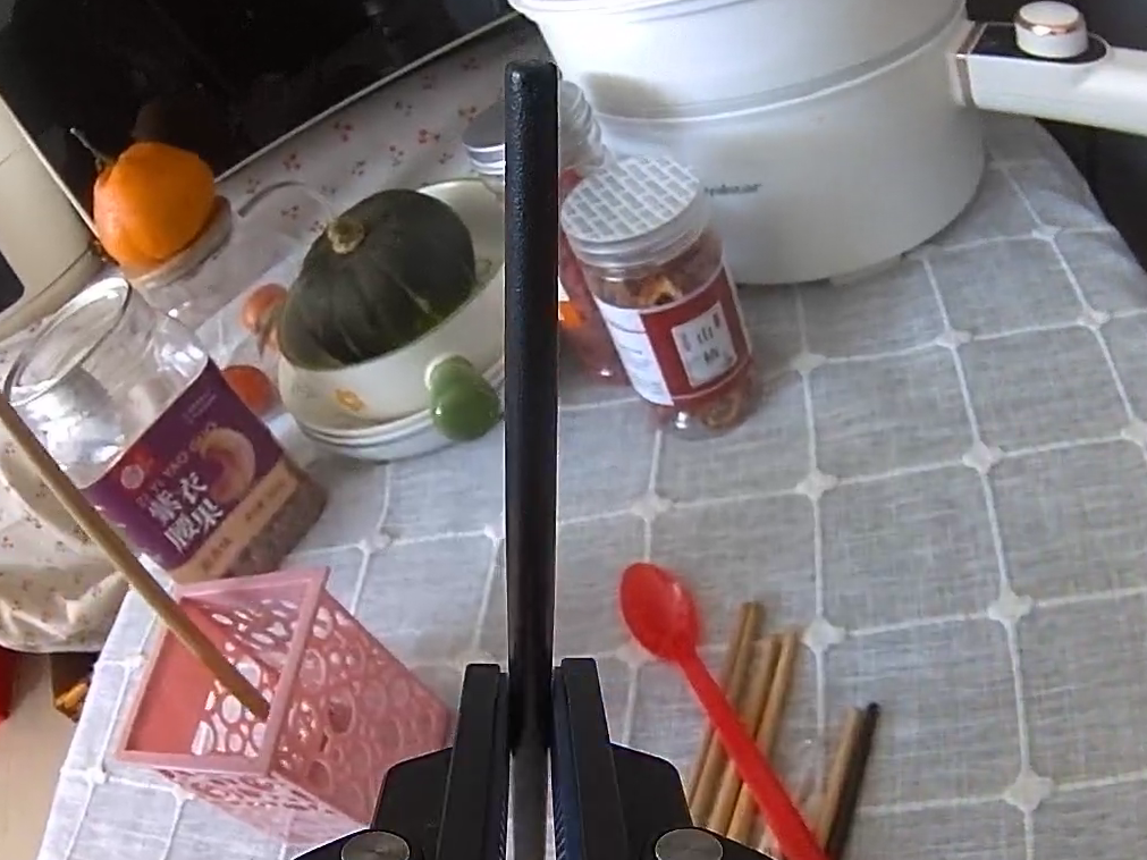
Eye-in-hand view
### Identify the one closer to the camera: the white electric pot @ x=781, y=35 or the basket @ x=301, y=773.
Closer: the basket

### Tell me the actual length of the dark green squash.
Maybe 11.9 centimeters.

